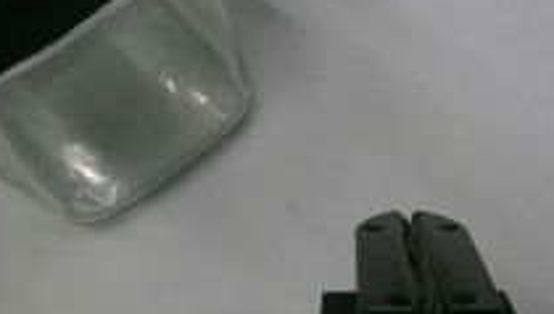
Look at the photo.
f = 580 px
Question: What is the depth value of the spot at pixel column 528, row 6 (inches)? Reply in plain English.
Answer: It's roughly 7.3 inches from the lens.

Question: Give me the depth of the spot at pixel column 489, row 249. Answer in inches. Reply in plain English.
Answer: Its depth is about 5.9 inches.

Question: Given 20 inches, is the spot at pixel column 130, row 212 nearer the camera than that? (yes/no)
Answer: Yes.

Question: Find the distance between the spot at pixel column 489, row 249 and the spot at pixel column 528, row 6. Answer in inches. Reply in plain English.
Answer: That's roughly 3.4 inches.

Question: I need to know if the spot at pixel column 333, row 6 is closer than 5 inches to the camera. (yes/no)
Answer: No.

